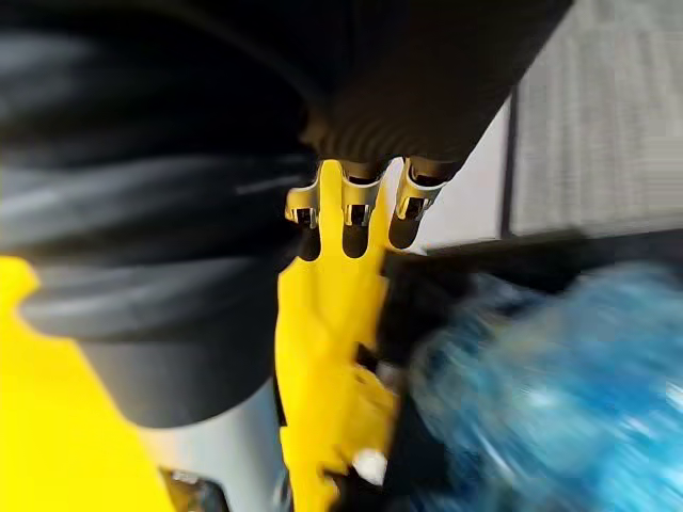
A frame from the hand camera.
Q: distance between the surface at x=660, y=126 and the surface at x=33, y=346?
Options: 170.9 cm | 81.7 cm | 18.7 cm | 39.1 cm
81.7 cm
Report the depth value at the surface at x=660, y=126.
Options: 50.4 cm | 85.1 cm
50.4 cm
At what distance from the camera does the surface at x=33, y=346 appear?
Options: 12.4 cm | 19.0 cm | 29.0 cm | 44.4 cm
19.0 cm
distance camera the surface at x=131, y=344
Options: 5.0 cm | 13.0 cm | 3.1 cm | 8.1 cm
5.0 cm
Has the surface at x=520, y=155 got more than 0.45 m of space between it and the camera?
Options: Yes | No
Yes
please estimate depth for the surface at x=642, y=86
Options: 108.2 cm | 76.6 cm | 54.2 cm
54.2 cm
